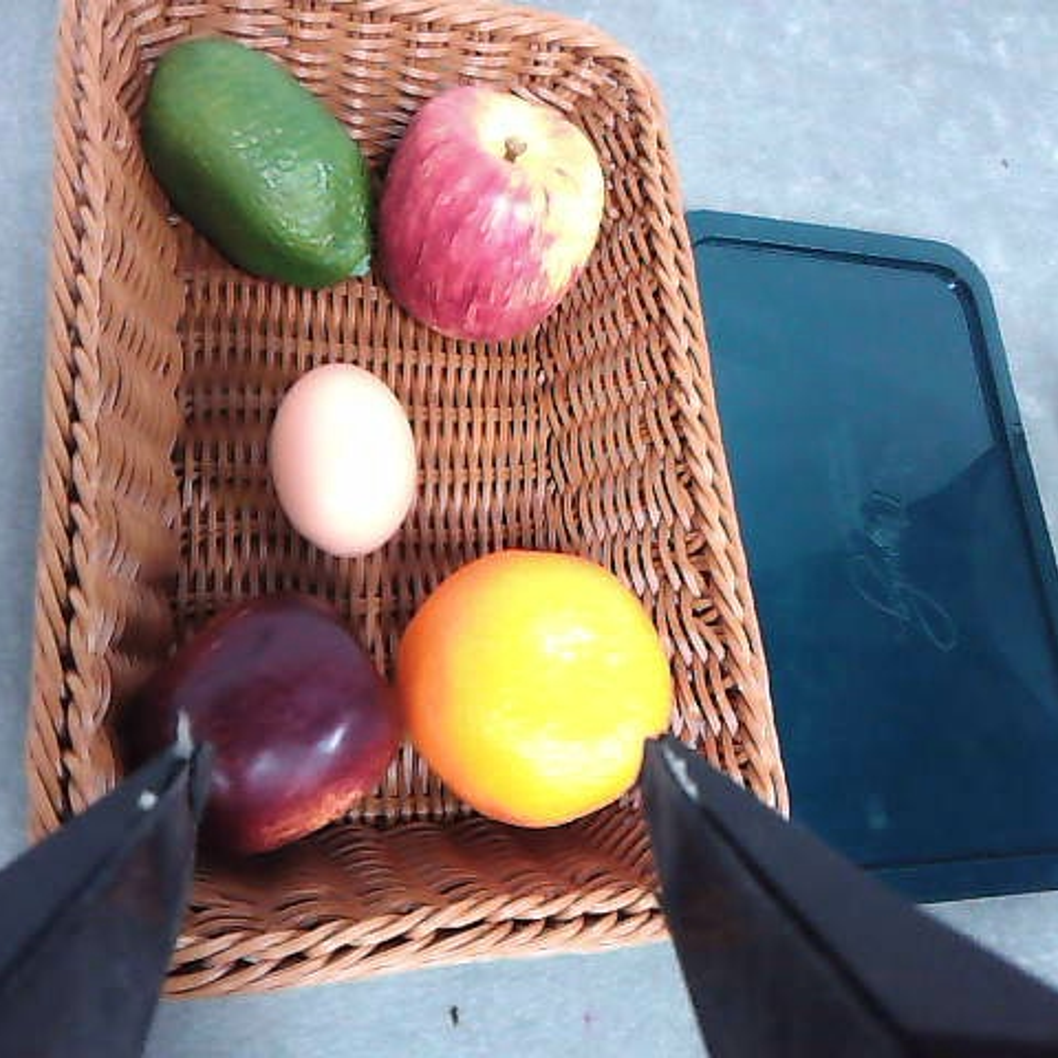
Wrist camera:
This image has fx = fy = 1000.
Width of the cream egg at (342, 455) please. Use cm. That'd be about 4.4 cm.
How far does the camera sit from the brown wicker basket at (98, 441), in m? Somewhere near 0.257 m.
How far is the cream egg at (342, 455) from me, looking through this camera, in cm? The cream egg at (342, 455) sits about 29.1 cm away.
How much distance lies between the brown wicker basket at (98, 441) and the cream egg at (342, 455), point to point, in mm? Approximately 69 mm.
